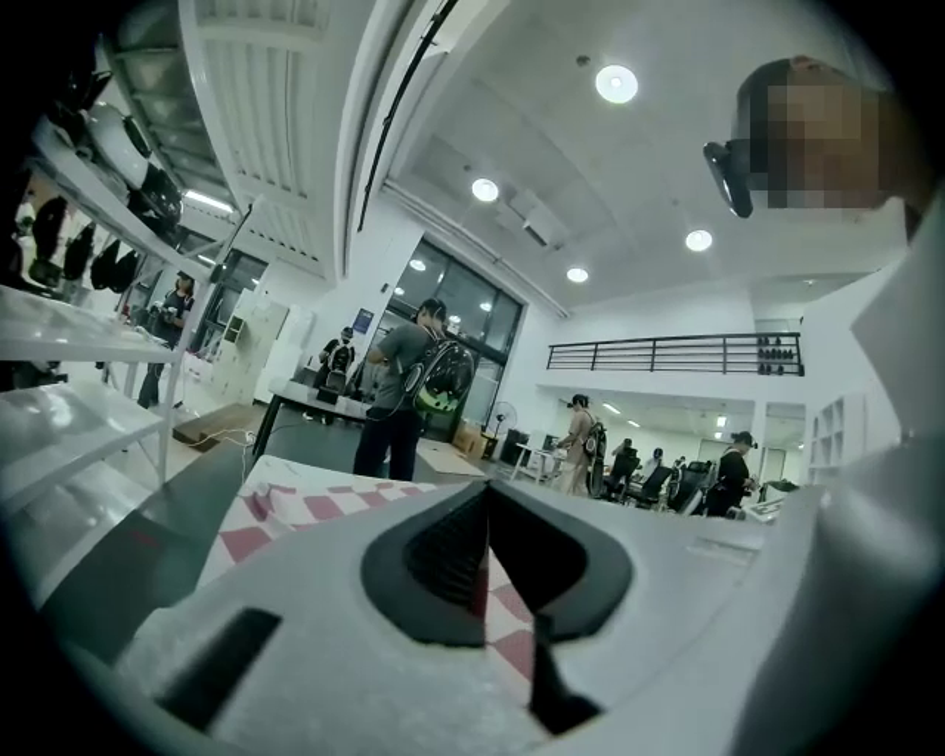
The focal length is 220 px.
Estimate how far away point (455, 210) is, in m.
4.716
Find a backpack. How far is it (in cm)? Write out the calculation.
Location: (437, 381)
Edges: (425, 410), (453, 341)
Span in the image = sqrt((453 - 425)**2 + (410 - 341)**2) = 74 px
Physical span ~ 42.7 cm
Depth = focal length * physical span / span in the image = 220 * 42.7 / 74 = 126.9 cm
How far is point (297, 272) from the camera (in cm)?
323.9
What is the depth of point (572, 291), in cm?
636.8
